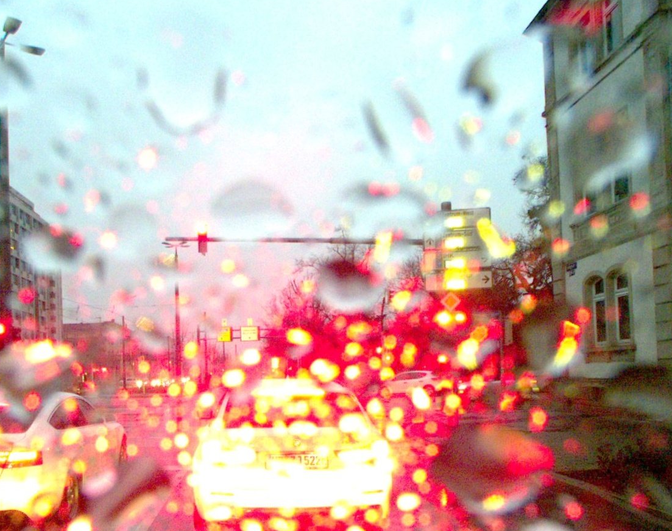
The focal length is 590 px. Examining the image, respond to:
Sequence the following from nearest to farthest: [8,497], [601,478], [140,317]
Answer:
1. [8,497]
2. [601,478]
3. [140,317]

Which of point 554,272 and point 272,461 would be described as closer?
point 272,461

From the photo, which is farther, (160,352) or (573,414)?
(160,352)

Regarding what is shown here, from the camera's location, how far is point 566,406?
18.7 m

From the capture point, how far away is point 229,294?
68.5 m

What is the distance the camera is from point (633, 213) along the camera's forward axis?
16.3m

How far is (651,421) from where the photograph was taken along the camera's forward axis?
14.7m

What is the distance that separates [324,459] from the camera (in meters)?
4.75

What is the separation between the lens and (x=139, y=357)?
152 ft

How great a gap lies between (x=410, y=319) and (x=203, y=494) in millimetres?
12873

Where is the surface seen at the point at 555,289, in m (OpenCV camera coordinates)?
(5.53, 0.74, 16.67)

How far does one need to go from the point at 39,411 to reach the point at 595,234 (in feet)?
53.1

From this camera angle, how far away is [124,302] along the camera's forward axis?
152 feet

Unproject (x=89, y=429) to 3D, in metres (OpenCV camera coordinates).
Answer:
(-2.93, 1.87, 6.39)

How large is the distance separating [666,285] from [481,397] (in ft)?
48.7

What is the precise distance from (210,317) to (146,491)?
6495cm

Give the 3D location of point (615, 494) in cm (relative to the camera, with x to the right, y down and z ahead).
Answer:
(317, 265, 708)

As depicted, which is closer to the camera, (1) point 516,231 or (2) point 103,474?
(2) point 103,474

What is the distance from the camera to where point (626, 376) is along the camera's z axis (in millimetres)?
16272

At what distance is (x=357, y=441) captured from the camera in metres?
4.90

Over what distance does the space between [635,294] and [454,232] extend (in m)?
4.63

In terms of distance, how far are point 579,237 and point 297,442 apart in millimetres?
15736

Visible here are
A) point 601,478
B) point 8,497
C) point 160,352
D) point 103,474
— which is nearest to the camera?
point 8,497
